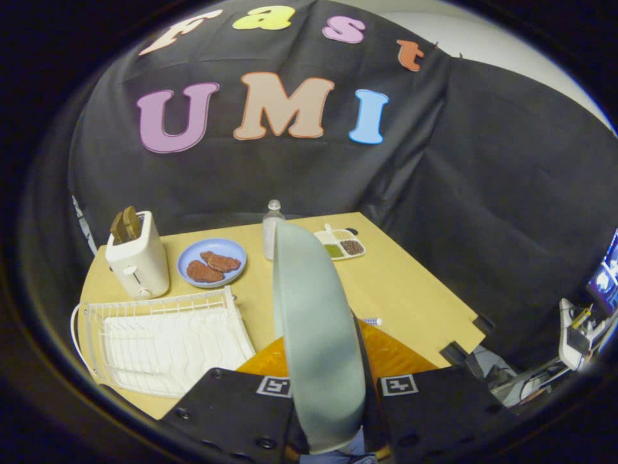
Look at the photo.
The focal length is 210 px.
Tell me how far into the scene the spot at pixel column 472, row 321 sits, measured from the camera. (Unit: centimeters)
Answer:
43.6cm
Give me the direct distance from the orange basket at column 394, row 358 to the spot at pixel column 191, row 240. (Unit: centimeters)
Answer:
77.3cm
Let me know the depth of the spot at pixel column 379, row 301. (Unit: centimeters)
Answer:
52.0cm
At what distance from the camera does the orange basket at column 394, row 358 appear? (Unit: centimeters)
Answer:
7.4cm
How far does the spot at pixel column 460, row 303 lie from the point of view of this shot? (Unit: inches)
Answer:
20.0in
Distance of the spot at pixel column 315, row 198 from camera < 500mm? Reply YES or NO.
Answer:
NO
